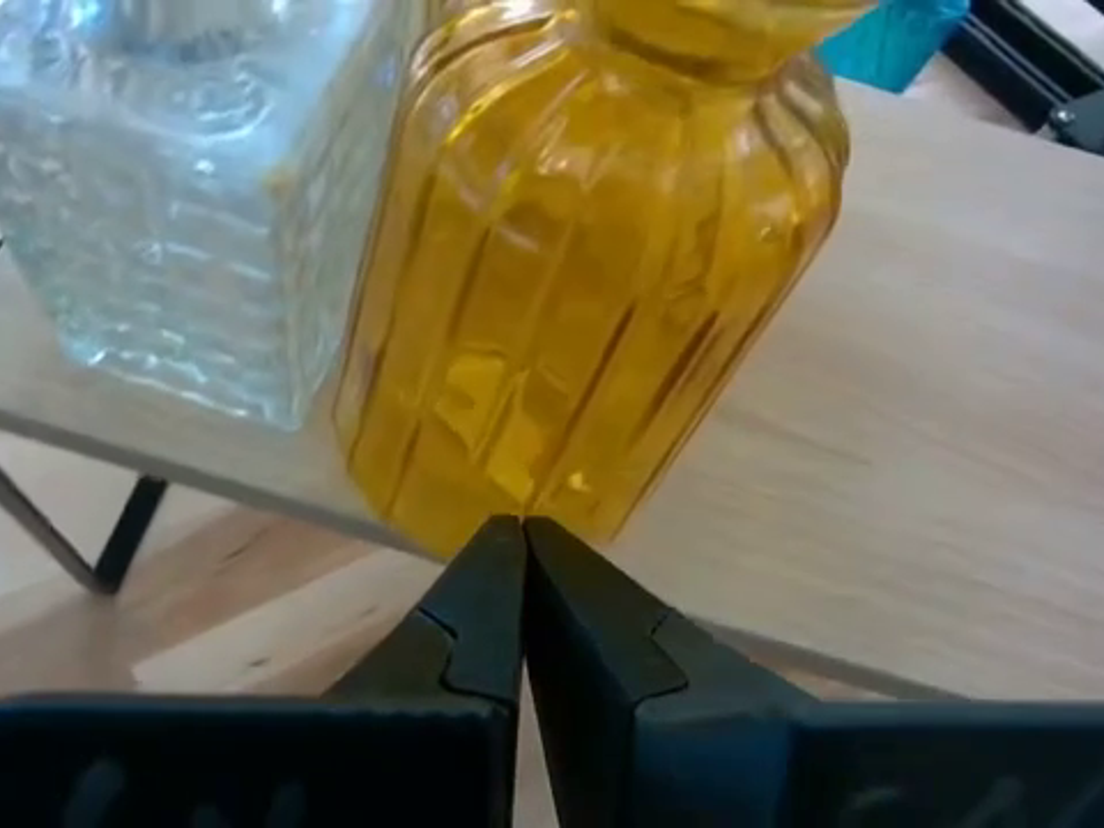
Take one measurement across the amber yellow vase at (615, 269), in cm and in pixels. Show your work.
Real size ≈ 5.7 cm
Edges: (377, 221), (778, 303)
Size in pixels = √((778 - 377)² + (303 - 221)²) = 409 px
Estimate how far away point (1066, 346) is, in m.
0.205
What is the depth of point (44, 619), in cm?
26.6
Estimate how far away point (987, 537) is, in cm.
17.2
